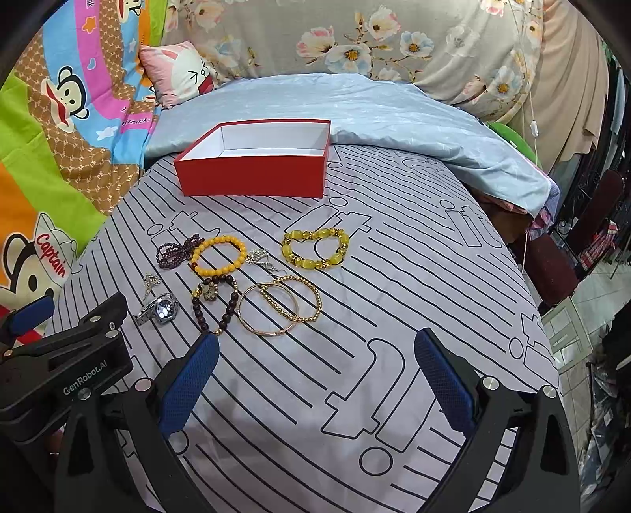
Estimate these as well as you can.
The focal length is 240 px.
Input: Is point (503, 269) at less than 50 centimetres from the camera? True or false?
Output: True
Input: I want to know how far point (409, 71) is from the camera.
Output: Point (409, 71) lies at roughly 87.1 centimetres from the camera.
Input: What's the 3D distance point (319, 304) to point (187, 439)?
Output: The distance separating point (319, 304) and point (187, 439) is roughly 17.3 centimetres.
